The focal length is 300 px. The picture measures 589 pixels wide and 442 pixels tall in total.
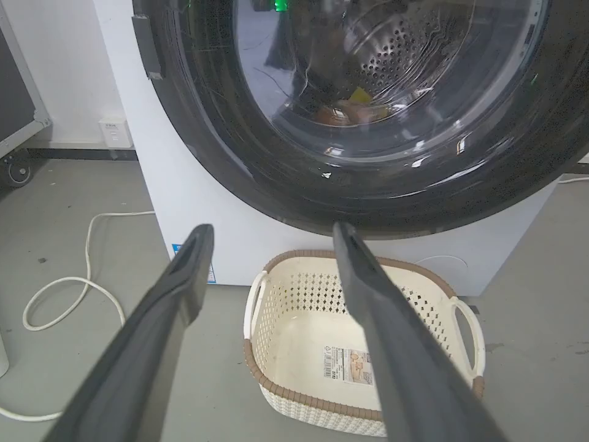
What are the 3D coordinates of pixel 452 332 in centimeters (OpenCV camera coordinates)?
(22.7, 16.1, 44.3)

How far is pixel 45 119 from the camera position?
94.2 cm

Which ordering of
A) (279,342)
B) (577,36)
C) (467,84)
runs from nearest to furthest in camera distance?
(577,36) < (467,84) < (279,342)

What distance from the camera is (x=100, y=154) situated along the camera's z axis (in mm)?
1050

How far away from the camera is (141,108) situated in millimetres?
374

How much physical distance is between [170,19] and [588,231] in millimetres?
1087

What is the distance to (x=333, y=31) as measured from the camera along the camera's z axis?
0.351m

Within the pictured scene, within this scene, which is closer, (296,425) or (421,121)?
(421,121)

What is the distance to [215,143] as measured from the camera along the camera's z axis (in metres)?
0.373

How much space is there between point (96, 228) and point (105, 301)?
267 mm

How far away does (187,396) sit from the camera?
48.0cm

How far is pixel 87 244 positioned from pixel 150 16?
25.55 inches

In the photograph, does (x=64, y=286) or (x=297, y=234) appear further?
(x=64, y=286)

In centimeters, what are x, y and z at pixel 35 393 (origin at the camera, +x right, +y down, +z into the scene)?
(-43.7, 29.4, 46.9)

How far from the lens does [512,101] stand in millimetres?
341

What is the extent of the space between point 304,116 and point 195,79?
14.8 centimetres

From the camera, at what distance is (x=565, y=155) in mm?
339

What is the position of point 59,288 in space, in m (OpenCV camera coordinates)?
(-0.524, 0.152, 0.633)

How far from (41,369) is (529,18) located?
86.6cm

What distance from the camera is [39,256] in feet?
2.302

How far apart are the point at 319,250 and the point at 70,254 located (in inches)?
24.89

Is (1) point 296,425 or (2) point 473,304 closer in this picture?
(1) point 296,425

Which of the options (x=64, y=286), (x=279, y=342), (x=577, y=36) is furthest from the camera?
(x=64, y=286)
